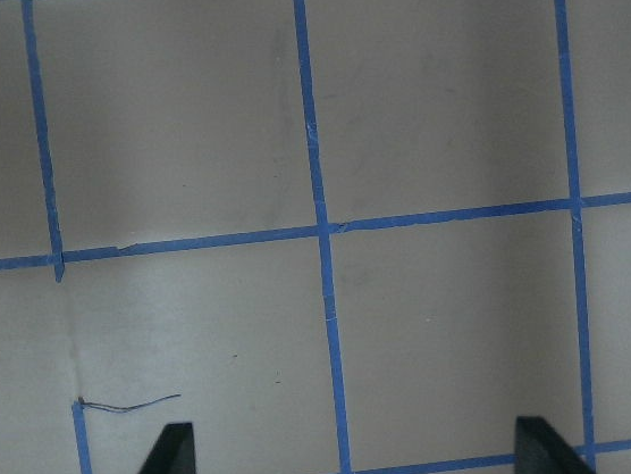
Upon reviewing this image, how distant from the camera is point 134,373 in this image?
494 millimetres

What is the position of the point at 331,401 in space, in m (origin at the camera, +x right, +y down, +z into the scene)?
(0.016, 0.157, 0.501)

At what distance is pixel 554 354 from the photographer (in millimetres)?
502

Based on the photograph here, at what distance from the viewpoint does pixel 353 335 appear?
496 mm

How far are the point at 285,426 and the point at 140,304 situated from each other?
7.08 inches

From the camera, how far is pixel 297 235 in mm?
489

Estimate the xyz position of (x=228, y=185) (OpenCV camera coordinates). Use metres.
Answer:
(-0.080, -0.047, 0.484)

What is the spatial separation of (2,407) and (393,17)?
1.682 feet

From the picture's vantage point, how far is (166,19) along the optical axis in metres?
0.471

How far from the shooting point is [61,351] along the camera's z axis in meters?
0.490

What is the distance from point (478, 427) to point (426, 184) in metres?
0.240

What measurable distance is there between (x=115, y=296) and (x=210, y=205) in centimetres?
12.3

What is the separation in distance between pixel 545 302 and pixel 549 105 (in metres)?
0.185

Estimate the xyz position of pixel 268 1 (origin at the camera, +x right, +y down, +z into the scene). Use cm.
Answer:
(-4.2, -21.1, 47.2)

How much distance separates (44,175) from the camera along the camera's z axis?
0.478m

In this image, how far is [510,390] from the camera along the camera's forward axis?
19.83 inches

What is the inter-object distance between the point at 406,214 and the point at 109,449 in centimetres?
35.9

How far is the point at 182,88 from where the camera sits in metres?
0.476
